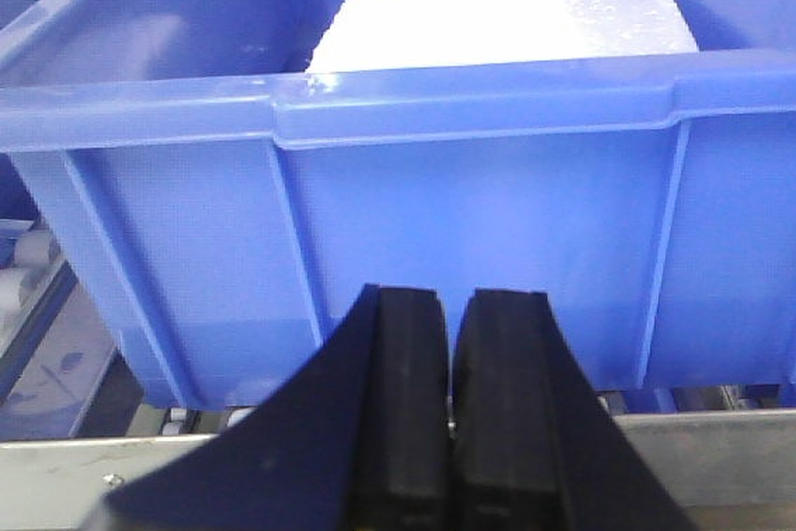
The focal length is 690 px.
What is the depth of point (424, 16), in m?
0.505
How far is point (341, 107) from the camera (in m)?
0.211
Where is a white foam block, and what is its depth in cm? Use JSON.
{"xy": [466, 25], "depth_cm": 48.1}
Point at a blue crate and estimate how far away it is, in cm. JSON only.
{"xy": [697, 201], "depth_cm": 25.6}
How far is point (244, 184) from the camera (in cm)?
24.4
